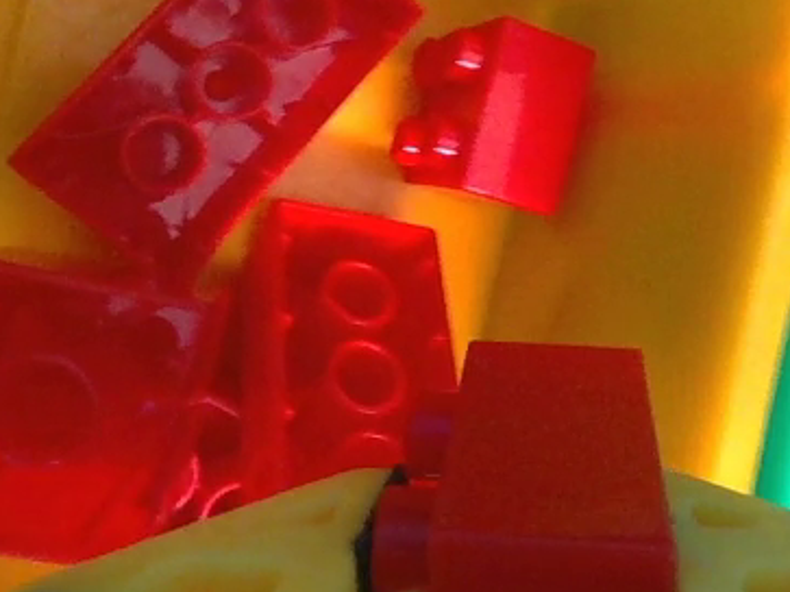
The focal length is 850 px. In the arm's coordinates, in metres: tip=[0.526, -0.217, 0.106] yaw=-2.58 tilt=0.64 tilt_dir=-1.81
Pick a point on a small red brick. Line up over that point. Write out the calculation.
Small red brick: pixel (547, 519)
Where the gripper would land: (380, 407)
Gap right in the image ≈ -0.010 m (measured in the arm's xy plane; from this camera angle, the point appears right of the landing spot)
Gap up in the image ≈ 0.010 m (measured in the arm's xy plane; from this camera angle, the point appears below the landing spot)
Image right, in the arm's axes = (cos(yaw), sin(yaw)) = (cos(-2.58), sin(-2.58)) = (-0.846, -0.533)
Image up, in the arm's axes = (-sin(yaw), cos(yaw)) = (0.533, -0.846)
Move = gap right × image right + gap up × image up = -0.010 × (-0.846, -0.533) + 0.010 × (0.533, -0.846) = (0.014, -0.003) m
Goal = tip + move = (0.526, -0.217) + (0.014, -0.003) = (0.540, -0.220) m
Distance to move = √(0.014² + (-0.003)²) = 0.014 m
Lined up before moving (within 0.02 m)? 0.014 < 0.02, so yes
